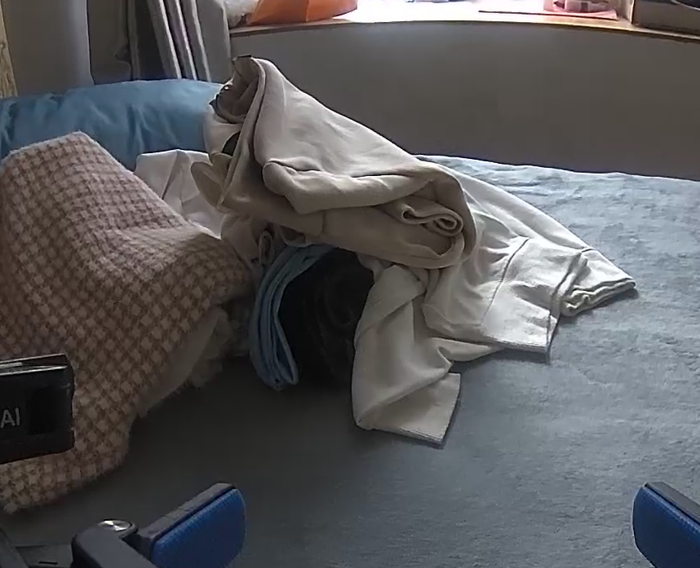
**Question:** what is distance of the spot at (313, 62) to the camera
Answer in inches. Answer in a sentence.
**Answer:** The camera sees the spot at (313, 62) at a depth of 58.8 inches.

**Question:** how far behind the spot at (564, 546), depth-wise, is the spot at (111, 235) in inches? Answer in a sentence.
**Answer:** The range offset of the spot at (111, 235) beyond the spot at (564, 546) is 7.2 inches.

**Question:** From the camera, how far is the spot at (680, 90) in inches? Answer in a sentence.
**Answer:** As far as I can tell, the spot at (680, 90) is 49.5 inches from the camera.

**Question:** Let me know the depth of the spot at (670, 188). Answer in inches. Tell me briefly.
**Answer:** The spot at (670, 188) sits 29.1 inches from the camera.

